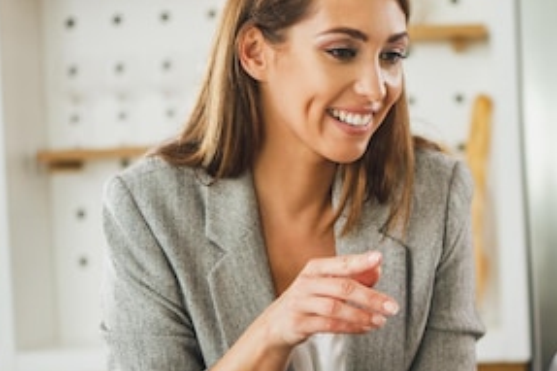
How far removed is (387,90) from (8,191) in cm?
174

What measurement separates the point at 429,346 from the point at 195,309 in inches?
13.6

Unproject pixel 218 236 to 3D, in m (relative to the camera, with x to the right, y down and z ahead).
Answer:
(-0.09, 0.07, 1.57)

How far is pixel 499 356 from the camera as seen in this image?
9.05ft

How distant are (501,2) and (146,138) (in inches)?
44.9

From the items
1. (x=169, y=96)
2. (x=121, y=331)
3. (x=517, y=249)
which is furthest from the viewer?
(x=169, y=96)

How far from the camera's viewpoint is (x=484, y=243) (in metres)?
3.12

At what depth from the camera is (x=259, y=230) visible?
63.0 inches

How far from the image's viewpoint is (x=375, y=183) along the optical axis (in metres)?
1.68

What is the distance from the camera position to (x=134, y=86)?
3.17 metres

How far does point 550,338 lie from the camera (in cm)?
275

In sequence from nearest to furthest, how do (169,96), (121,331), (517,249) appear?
1. (121,331)
2. (517,249)
3. (169,96)

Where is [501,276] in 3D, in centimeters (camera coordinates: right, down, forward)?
(58, 24, 282)

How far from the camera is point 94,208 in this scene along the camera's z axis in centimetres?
339

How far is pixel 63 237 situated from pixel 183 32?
72 cm

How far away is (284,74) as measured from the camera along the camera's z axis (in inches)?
64.5

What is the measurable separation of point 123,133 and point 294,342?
2.18 m

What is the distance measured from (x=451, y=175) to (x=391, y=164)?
110 mm

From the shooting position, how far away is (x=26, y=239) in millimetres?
3193

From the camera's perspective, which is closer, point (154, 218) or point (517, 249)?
point (154, 218)

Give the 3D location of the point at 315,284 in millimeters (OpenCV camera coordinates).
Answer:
(39, 106, 1171)

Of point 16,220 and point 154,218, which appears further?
point 16,220

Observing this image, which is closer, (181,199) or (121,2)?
(181,199)
